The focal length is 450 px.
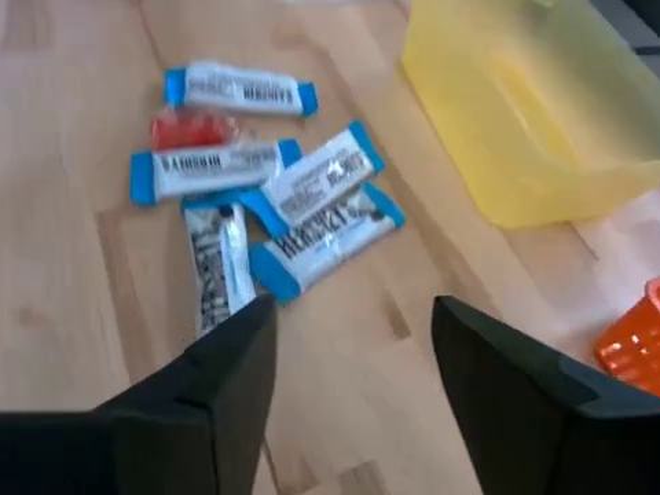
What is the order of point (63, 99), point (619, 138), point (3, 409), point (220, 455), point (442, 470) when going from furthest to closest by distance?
point (619, 138) > point (63, 99) > point (442, 470) > point (3, 409) > point (220, 455)

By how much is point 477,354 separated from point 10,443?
7.4 centimetres

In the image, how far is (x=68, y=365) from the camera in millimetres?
183

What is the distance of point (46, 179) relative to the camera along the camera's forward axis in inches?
8.82

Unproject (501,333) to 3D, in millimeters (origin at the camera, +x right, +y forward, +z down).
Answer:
(32, 85, 16)

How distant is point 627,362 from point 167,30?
33.9cm

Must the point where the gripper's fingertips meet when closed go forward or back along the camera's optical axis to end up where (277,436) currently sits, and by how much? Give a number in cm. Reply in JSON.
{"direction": "forward", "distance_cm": 7.7}

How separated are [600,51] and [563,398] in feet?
1.089

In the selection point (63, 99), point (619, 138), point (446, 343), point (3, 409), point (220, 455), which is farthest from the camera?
point (619, 138)

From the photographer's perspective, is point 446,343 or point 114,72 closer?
point 446,343

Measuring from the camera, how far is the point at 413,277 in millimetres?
243

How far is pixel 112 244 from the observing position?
214mm

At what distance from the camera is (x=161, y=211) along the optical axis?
229 mm

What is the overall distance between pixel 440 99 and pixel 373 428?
21.0 centimetres

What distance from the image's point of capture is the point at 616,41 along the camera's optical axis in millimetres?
299

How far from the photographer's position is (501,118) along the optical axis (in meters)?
0.241

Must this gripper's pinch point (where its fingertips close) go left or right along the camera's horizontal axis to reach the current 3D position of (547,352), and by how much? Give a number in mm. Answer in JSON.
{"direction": "right", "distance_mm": 28}

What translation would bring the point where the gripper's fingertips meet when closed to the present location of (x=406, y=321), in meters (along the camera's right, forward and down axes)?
(0.029, 0.119, 0.019)

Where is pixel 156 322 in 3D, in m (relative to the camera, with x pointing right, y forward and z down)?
(-0.078, 0.200, 0.034)

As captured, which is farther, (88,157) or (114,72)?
(114,72)

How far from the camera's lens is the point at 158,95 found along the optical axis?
0.270 metres

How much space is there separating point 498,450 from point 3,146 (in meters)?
0.264

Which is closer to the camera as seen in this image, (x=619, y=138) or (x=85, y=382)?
(x=85, y=382)

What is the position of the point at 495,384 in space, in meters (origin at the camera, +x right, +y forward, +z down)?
(0.029, 0.079, 0.024)

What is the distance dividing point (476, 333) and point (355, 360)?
5.19 inches

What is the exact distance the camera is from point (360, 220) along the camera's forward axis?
0.241 m

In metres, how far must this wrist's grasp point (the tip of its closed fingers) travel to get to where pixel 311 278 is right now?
0.109
